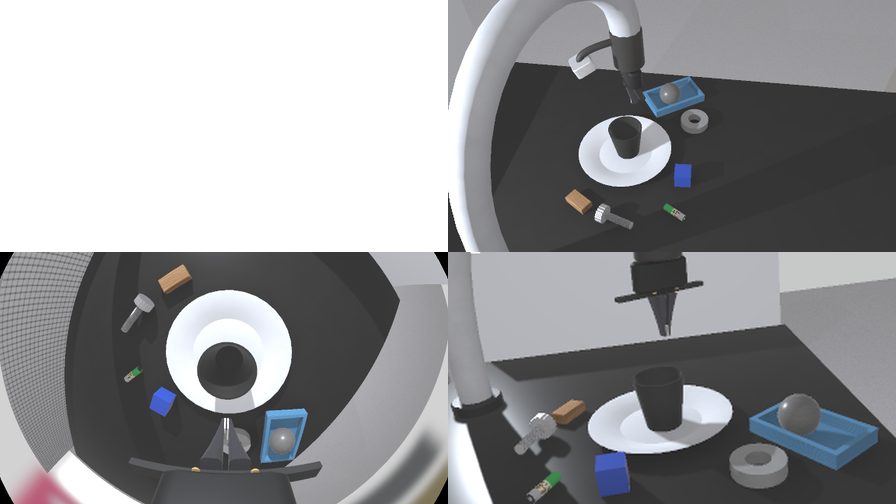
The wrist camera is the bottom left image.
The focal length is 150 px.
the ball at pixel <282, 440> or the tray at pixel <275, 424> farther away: tray
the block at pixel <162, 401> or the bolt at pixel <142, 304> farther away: block
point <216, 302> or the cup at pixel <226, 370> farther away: cup at pixel <226, 370>
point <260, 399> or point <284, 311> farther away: point <260, 399>
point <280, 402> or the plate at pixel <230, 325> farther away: point <280, 402>
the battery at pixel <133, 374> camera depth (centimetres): 27.8
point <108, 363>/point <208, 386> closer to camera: point <208, 386>
